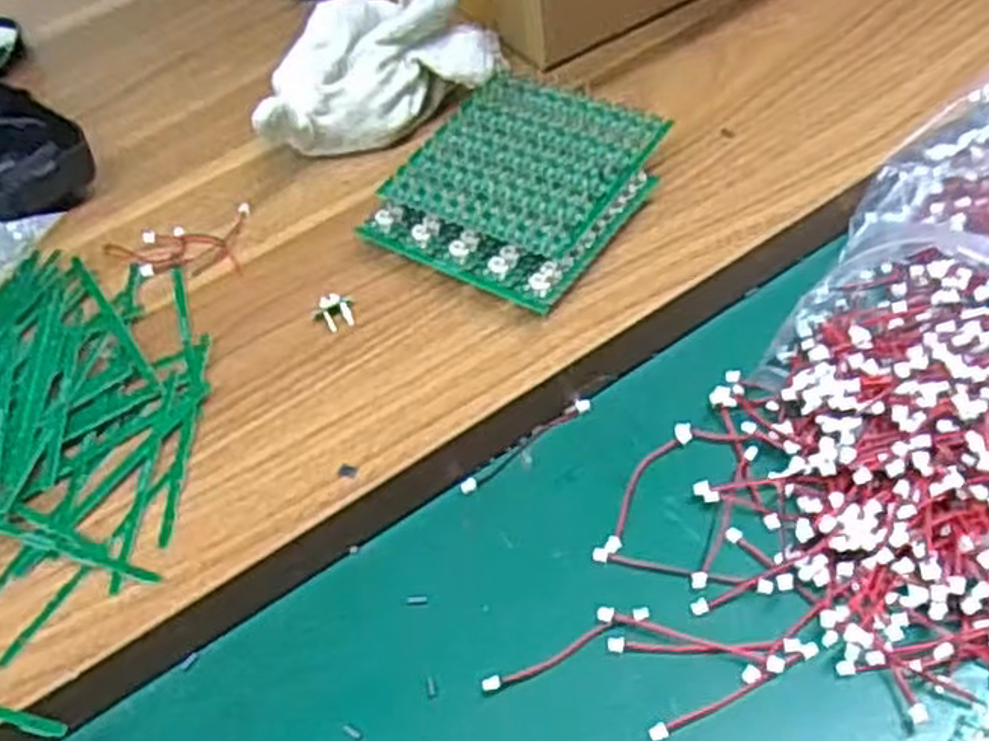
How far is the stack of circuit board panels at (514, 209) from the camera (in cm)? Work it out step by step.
Endpoints: (359, 235), (670, 124)
Real span ≈ 12.8 cm
Span in the image = √((670 - 359)² + (235 - 124)²) = 330 px
Focal length ≈ 990 px
Depth = focal length · real span / span in the image = 990 · 12.8 / 330 = 38.4 cm
